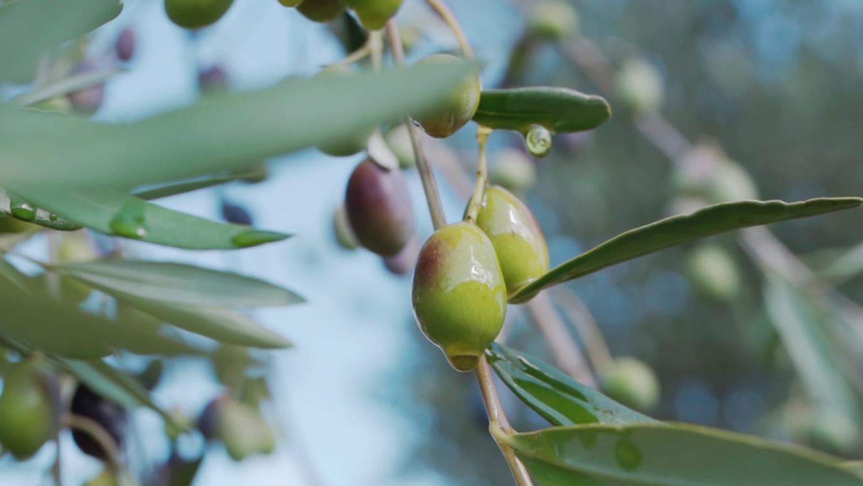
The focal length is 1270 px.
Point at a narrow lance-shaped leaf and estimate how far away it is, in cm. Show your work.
Position in the image: (145, 219)
Edge pixels: (21, 193), (286, 237)
Span in pixels = √((286 - 21)² + (237 - 193)²) = 269 px
Physical span ≈ 4.3 cm
Distance from the camera = focal length · physical span / span in pixels = 1270 · 4.3 / 269 = 20.3 cm
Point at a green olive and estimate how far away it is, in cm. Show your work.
Position in the image: (460, 293)
Edge pixels: (455, 224), (465, 369)
Span in pixels = √((465 - 455)² + (369 - 224)²) = 145 px
Physical span ≈ 2.4 cm
Distance from the camera = focal length · physical span / span in pixels = 1270 · 2.4 / 145 = 21.0 cm
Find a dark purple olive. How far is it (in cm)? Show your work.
Position in the image: (379, 208)
Edge pixels: (367, 158), (392, 255)
Span in pixels = √((392 - 367)² + (255 - 158)²) = 100 px
Physical span ≈ 2.1 cm
Distance from the camera = focal length · physical span / span in pixels = 1270 · 2.1 / 100 = 26.7 cm
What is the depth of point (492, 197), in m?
0.228
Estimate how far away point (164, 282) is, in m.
0.245
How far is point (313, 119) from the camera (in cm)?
13.8
